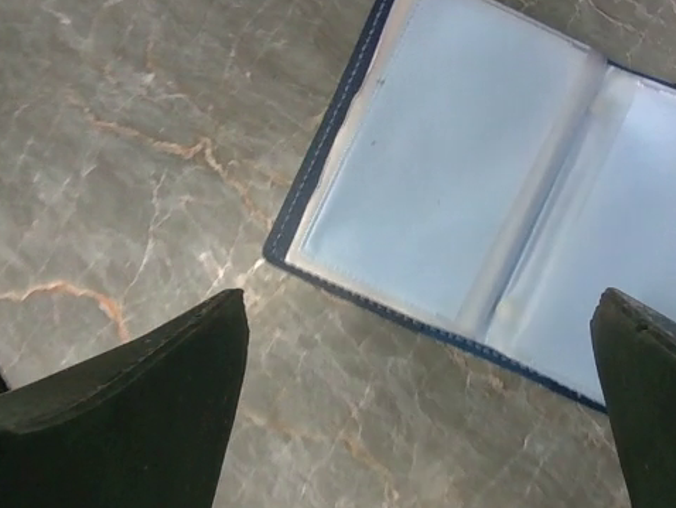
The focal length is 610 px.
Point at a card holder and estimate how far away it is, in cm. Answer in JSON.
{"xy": [564, 188], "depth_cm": 18.7}
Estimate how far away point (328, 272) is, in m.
0.19
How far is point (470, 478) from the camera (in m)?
0.19
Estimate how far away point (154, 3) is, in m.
0.22
